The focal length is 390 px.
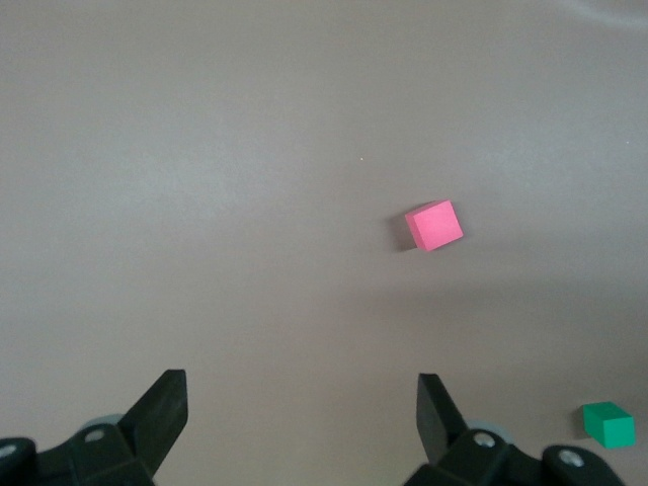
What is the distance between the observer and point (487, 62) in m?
0.614

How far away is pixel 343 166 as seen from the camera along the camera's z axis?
0.630m

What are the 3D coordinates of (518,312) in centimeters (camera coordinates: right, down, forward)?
(32.4, 11.0, 66.1)

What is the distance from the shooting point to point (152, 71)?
610 millimetres

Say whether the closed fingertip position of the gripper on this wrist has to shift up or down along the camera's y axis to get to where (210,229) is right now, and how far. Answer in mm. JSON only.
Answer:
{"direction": "up", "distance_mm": 92}

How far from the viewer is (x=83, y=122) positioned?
617 mm

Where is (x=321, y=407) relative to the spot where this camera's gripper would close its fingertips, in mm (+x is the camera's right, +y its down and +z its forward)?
(0, 214, 512)

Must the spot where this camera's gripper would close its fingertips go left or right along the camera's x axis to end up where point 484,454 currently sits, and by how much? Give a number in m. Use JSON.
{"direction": "right", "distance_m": 0.050}

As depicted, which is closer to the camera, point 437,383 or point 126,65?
point 437,383

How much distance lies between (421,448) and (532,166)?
1.691 ft

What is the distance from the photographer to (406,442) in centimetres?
68.6

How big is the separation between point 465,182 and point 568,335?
320 mm

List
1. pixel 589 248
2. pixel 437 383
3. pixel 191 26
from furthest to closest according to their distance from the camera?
pixel 589 248 → pixel 191 26 → pixel 437 383

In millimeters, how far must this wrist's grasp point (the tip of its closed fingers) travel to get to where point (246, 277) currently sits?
500

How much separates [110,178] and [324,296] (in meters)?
0.395

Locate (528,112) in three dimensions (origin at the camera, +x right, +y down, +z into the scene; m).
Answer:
(0.322, -0.216, 0.624)

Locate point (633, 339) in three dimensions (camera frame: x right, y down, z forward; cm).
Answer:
(52.6, 15.9, 66.8)

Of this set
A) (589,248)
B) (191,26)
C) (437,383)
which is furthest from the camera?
(589,248)

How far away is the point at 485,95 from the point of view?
62.0 cm

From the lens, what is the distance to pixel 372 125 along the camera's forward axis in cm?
62.4

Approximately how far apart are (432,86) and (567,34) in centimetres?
22.4

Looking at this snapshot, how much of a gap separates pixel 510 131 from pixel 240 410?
0.649 meters

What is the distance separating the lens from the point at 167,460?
0.685 meters

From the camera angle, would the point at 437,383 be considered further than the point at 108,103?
No

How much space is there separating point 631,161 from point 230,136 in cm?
65.1

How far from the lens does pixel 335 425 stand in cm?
68.1

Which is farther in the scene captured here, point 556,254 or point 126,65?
point 556,254
